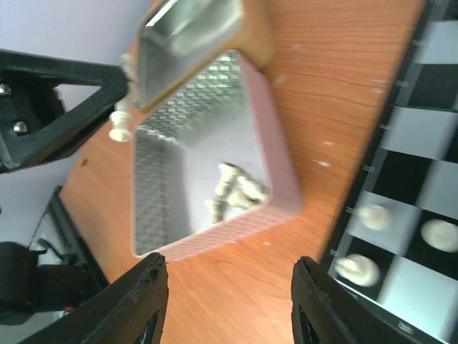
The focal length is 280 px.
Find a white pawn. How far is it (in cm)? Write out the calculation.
Pixel: (374, 216)
Edges: (373, 204), (373, 229)
Span in pixels = 229 - 204 = 25 px
True span: about 1.6 cm
Distance = focal length * true span / span in pixels = 280 * 1.6 / 25 = 17.9 cm
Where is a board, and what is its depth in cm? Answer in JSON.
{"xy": [408, 173], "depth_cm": 17.8}
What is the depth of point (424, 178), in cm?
17.2
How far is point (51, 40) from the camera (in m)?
0.543
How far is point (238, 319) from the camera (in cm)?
24.5
